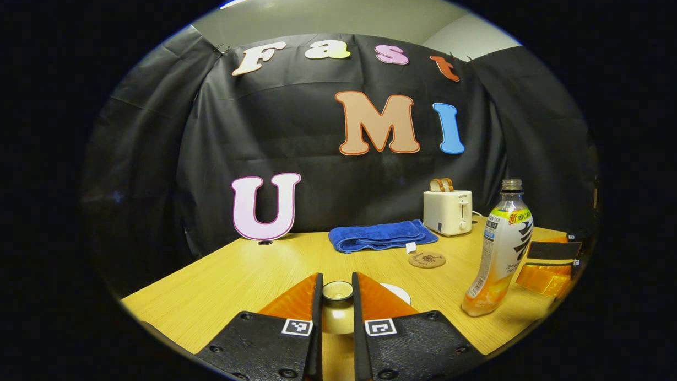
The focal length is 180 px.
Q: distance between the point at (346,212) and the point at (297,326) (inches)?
Roughly 24.6 inches.

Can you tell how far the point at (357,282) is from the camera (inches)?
Roughly 4.8 inches.

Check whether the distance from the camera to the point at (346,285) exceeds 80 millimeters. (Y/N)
Y.

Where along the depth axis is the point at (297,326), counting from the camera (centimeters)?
Roughly 5.9 centimeters.

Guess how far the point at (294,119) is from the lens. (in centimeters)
Roughly 65.7 centimeters.

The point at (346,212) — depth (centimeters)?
Roughly 68.2 centimeters.

